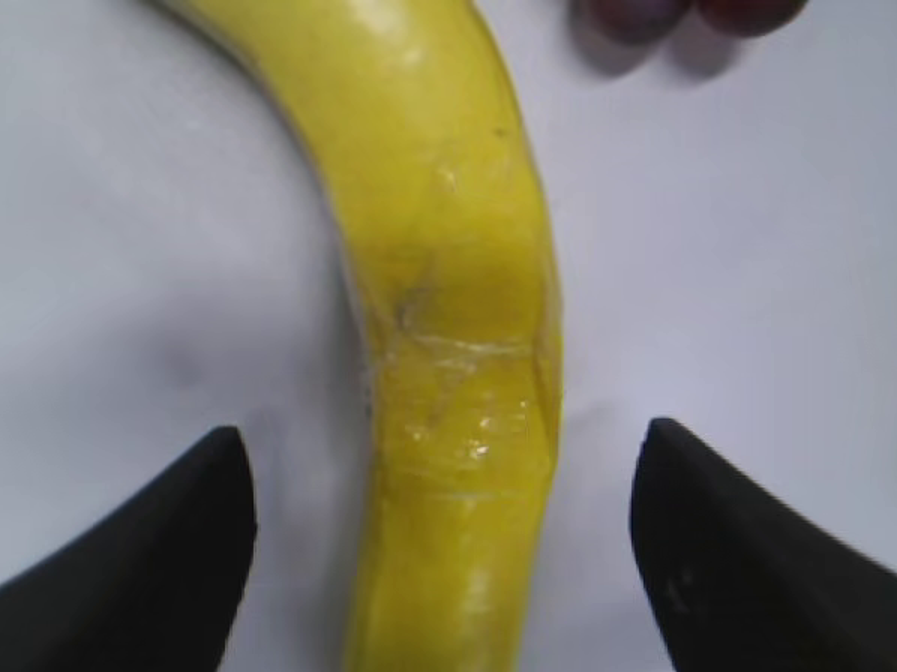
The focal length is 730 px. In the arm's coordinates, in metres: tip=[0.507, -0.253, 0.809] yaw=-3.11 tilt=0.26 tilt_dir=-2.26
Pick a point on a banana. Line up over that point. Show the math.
Banana: at (455, 302)
Where the gripper would land: (449, 487)
Error right in the picture ≈ 0.000 m
Error up in the picture ≈ 0.032 m
Picture right, in the arm's axes = (cos(yaw), sin(yaw)) = (cos(-3.11), sin(-3.11)) = (-1.000, -0.032)
Picture up, in the arm's axes = (-sin(yaw), cos(yaw)) = (0.032, -1.000)
Move = error right · picture right + error up · picture up = 0.000 · (-1.000, -0.032) + 0.032 · (0.032, -1.000) = (0.001, -0.032) m
New position = tip + move = (0.507, -0.253) + (0.001, -0.032) = (0.508, -0.285) m
Distance to move = √(0.001² + (-0.032)²) = 0.032 m
Lined up before the move (within 0.02 m)? 0.032 ≥ 0.02, so no
